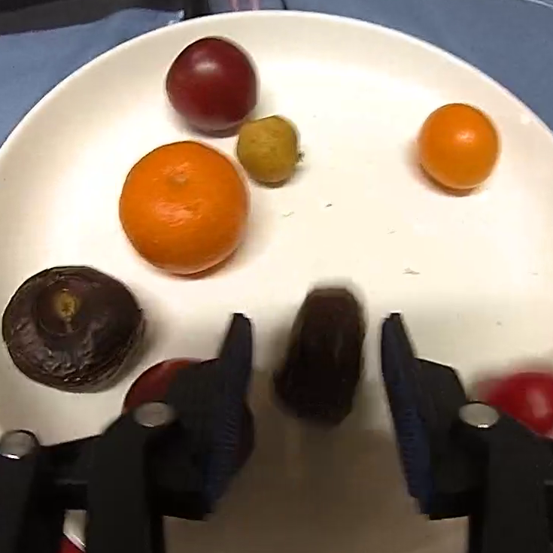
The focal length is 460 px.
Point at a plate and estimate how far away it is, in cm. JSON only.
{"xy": [502, 274], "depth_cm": 18.7}
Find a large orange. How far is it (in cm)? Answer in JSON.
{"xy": [185, 203], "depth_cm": 14.4}
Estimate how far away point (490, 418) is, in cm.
7.5
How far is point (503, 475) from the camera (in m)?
0.061
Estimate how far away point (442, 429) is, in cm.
7.7
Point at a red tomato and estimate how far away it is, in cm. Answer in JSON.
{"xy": [532, 396], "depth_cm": 12.1}
